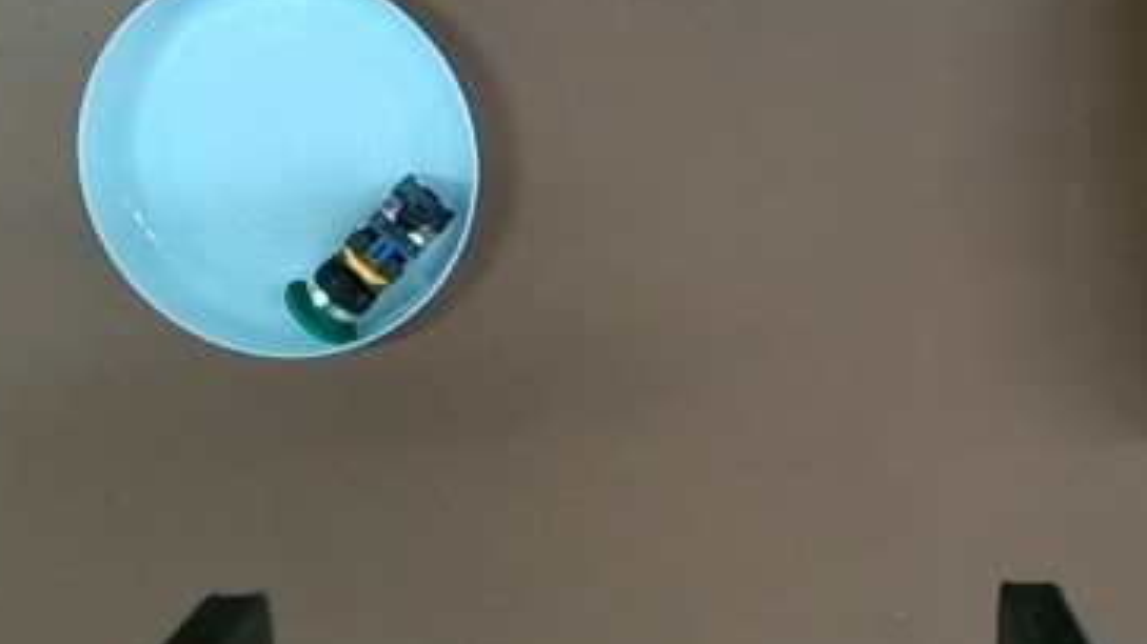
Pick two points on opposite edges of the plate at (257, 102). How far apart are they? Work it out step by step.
Actual size ≈ 18.5 cm
Edge pixels: (80, 157), (475, 157)
Apparent size = 475 − 80 = 395 px
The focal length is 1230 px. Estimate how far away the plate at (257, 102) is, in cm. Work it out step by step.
Distance = focal length × actual size ÷ apparent size = 1230 × 18.5 ÷ 395 = 57.6 cm
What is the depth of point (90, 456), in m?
0.602
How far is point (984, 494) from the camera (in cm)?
59.0
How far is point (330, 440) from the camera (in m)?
0.596
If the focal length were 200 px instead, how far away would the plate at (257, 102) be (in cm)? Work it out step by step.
Distance = focal length × actual size ÷ apparent size = 200 × 18.5 ÷ 395 = 9.4 cm
